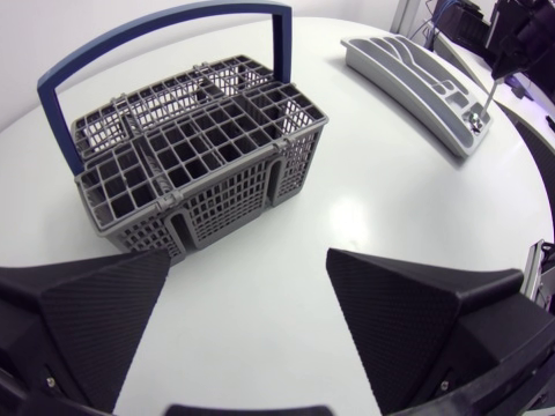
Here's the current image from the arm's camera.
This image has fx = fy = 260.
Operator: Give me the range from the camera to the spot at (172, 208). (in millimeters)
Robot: About 185 millimeters from the camera.
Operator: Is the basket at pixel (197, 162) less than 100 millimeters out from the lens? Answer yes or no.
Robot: No.
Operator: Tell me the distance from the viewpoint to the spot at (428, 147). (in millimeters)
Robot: The camera is 413 millimeters from the spot at (428, 147).
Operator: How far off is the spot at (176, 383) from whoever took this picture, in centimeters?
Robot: It's 20.2 centimeters away.
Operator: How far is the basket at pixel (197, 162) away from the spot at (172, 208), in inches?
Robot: About 1.6 inches.
